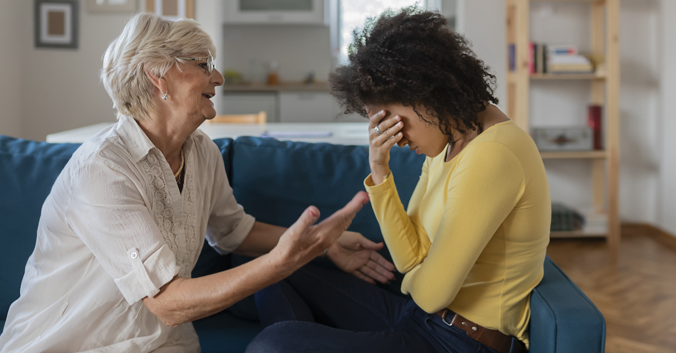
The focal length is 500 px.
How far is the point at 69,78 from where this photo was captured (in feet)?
15.6

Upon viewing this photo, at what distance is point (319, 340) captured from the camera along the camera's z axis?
108 cm

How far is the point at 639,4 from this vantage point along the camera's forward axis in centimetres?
411

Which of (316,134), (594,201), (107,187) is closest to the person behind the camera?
(107,187)

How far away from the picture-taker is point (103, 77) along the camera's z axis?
1.23m

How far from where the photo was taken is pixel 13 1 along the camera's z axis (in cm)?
445

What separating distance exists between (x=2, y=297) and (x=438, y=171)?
1328mm

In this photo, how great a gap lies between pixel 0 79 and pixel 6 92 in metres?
0.13

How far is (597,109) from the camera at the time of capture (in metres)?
3.96

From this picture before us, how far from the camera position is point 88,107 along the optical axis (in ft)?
15.7

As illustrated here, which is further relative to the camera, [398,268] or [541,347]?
[398,268]

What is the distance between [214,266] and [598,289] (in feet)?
7.94

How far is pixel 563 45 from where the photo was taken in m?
4.12

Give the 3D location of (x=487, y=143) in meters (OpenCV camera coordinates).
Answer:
(0.30, -0.07, 1.01)

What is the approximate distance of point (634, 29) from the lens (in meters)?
4.13

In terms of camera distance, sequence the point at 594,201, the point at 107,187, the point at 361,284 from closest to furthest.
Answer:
the point at 107,187, the point at 361,284, the point at 594,201

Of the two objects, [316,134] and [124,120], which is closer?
[124,120]

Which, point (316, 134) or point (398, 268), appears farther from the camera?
point (316, 134)

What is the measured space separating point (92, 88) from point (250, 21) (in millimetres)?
2013

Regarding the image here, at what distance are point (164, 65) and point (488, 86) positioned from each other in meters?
0.75

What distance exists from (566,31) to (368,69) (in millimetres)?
3775

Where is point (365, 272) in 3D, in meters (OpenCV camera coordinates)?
(0.08, 0.29, 1.52)

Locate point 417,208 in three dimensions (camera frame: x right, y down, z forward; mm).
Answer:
(221, 88, 1391)
